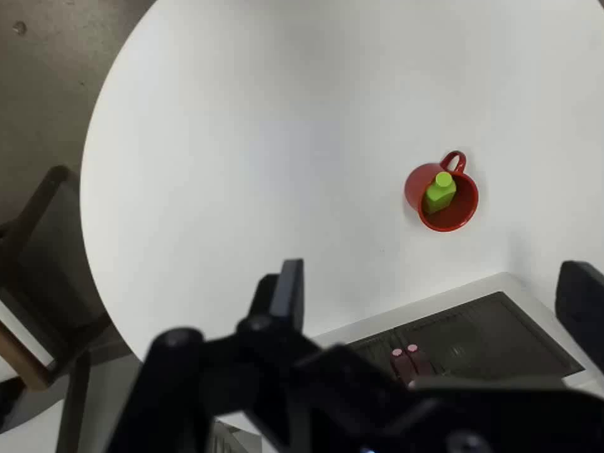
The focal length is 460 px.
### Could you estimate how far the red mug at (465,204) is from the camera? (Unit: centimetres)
64.5 cm.

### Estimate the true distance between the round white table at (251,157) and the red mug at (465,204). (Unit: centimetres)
31.3 cm.

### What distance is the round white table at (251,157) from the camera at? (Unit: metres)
0.659 m.

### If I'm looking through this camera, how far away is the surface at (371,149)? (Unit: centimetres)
66.7 cm.

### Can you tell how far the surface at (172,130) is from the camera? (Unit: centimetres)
63.6 cm.

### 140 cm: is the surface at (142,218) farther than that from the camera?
No.

